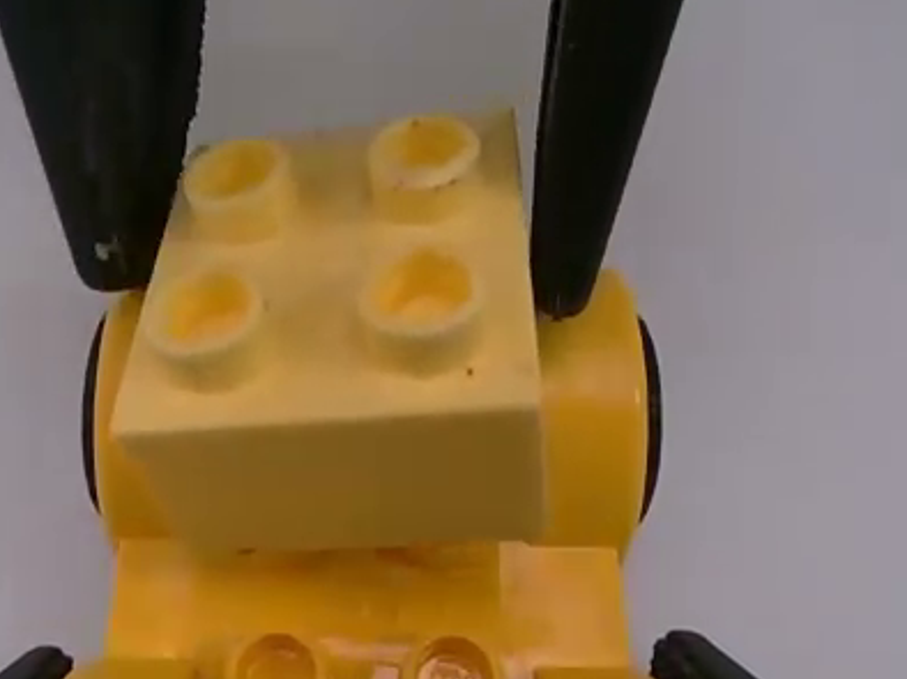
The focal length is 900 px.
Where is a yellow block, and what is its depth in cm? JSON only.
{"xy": [330, 390], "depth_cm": 6.8}
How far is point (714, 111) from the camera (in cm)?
15.4
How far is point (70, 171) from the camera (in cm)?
7.7
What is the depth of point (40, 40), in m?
0.072
